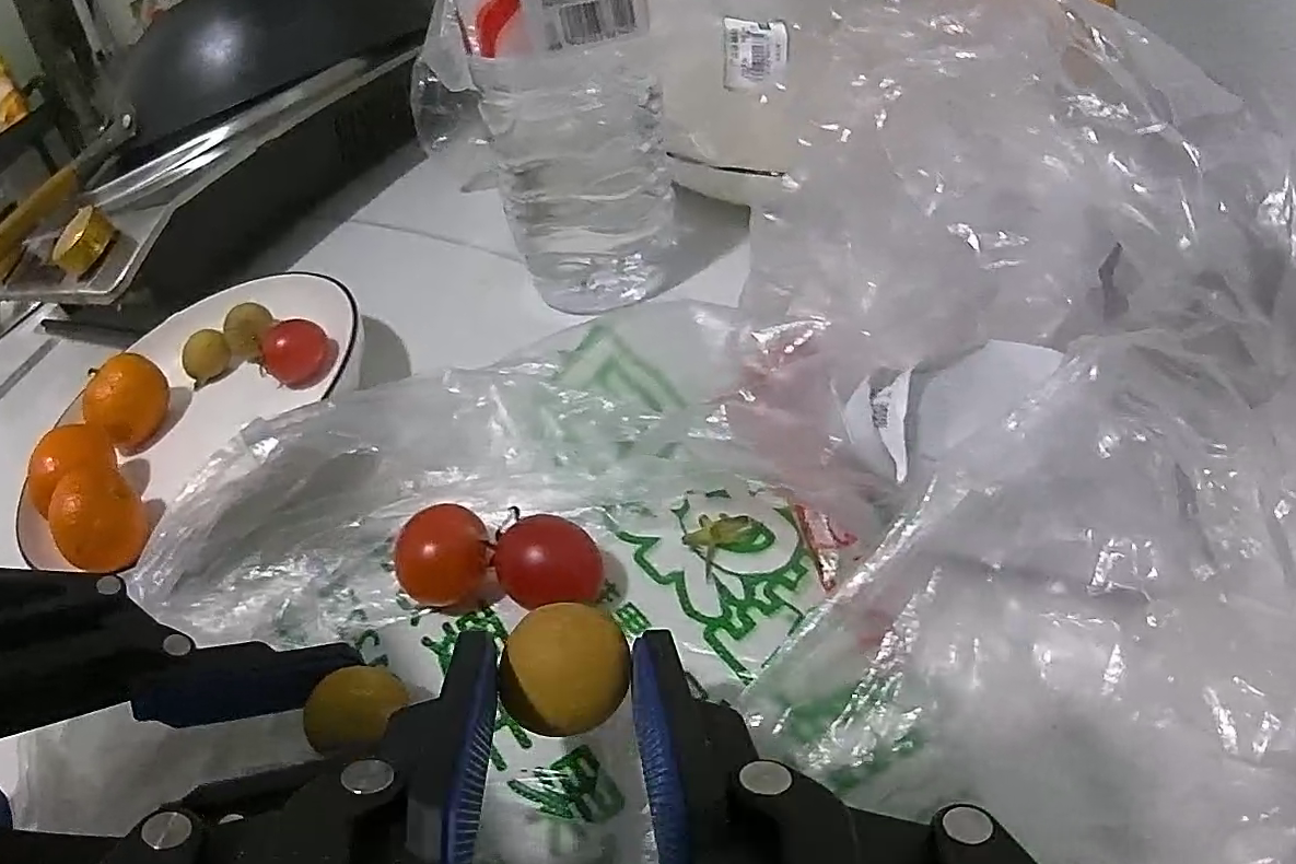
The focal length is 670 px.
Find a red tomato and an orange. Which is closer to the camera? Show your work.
Red tomato: at (544, 559), depth: about 16.3 cm
Orange: at (130, 392), depth: about 25.0 cm
Depths: 16.3 < 25.0
Closer: red tomato
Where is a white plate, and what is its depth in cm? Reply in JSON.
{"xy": [209, 416], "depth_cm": 26.8}
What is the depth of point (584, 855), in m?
0.13
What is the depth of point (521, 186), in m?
0.23
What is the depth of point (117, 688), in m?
0.13
